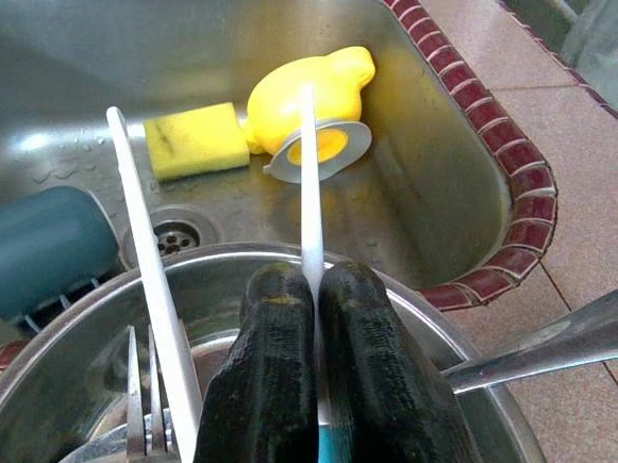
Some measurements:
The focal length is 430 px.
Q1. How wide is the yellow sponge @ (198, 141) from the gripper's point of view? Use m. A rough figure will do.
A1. 0.09 m

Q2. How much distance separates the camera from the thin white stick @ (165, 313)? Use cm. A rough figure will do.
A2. 12 cm

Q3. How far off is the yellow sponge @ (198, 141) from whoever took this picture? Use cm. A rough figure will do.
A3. 41 cm

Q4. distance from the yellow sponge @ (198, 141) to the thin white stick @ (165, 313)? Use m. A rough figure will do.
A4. 0.32 m

